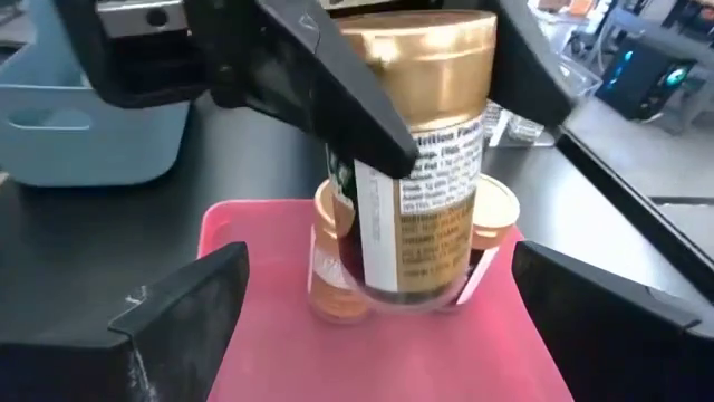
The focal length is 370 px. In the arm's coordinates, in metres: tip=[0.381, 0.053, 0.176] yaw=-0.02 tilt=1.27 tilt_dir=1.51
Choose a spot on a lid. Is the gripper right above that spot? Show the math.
Lid: at (436, 69)
Where the gripper would land: (391, 259)
Gap right in the image ~ 0.003 m
Gap up in the image ~ 0.016 m
Image right, in the arm's axes = (cos(yaw), sin(yaw)) = (cos(-0.02), sin(-0.02)) = (1.000, -0.020)
Image up, in the arm's axes = (-sin(yaw), cos(yaw)) = (0.020, 1.000)
Move = gap right * image right + gap up * image up = 0.003 * (1.000, -0.020) + 0.016 * (0.020, 1.000) = (0.003, 0.016) m
New position = tip + move = (0.381, 0.053) + (0.003, 0.016) = (0.384, 0.069) m
Distance to move = sqrt(0.003**2 + 0.016**2) = 0.016 m
Lined up (within 0.02 m)? 0.016 < 0.02, so yes
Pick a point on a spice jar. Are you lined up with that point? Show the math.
Spice jar: at (430, 145)
Where the gripper would land: (391, 259)
Gap right in the image ~ 0.006 m
Gap up in the image ~ 0.012 m
Image right, in the arm's axes = (cos(yaw), sin(yaw)) = (cos(-0.02), sin(-0.02)) = (1.000, -0.020)
Image up, in the arm's axes = (-sin(yaw), cos(yaw)) = (0.020, 1.000)
Move = gap right * image right + gap up * image up = 0.006 * (1.000, -0.020) + 0.012 * (0.020, 1.000) = (0.006, 0.012) m
New position = tip + move = (0.381, 0.053) + (0.006, 0.012) = (0.387, 0.065) m
Distance to move = sqrt(0.006**2 + 0.012**2) = 0.013 m
Lined up (within 0.02 m)? 0.013 < 0.02, so yes
